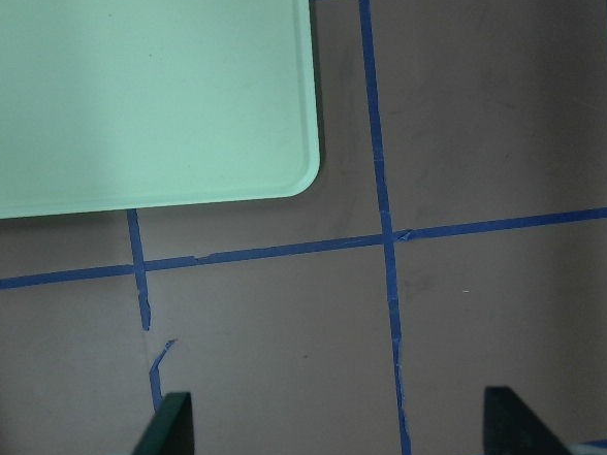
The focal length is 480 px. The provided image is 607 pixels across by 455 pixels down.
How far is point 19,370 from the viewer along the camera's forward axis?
47.4 centimetres

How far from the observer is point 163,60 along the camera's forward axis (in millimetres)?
448

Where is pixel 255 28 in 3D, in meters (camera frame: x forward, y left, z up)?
(0.448, 0.045, 0.187)

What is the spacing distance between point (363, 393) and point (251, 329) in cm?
13.3

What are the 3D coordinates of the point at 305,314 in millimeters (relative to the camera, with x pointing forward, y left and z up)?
(479, -1, -87)

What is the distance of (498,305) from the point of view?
0.486 m

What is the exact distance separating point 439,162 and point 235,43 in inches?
8.85

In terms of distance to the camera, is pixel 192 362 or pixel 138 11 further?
pixel 192 362

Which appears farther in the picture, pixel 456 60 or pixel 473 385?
pixel 473 385

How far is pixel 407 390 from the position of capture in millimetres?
492

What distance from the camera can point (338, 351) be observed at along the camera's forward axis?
19.08 inches

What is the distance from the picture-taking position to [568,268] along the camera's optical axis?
0.484 meters

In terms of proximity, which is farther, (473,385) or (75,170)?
(473,385)

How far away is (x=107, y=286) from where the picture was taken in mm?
469

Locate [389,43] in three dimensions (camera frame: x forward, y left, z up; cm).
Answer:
(45.6, -8.2, 17.4)

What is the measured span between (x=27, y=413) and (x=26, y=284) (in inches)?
5.24

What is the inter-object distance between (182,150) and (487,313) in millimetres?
344

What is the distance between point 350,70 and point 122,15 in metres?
0.218

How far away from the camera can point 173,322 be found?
475mm

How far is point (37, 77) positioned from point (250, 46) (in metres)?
0.201

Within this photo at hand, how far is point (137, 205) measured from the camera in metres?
0.453
